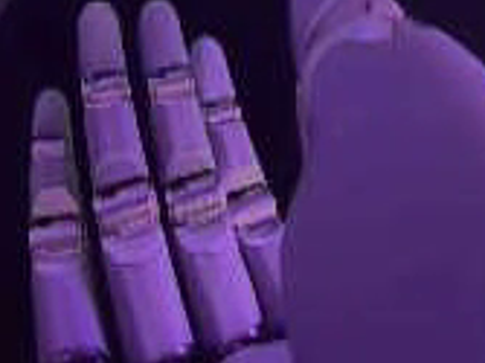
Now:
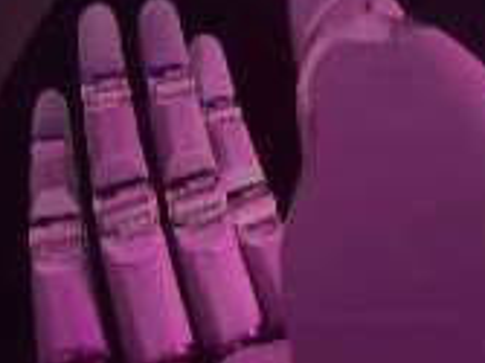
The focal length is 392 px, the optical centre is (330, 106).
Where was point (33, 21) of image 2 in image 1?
out of view
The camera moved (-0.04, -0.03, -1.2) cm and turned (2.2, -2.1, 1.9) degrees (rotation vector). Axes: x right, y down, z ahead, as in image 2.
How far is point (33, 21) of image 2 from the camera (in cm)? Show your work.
Match in image 1: out of view, so can't triangulate
Estimated depth ≈ 24.7 cm
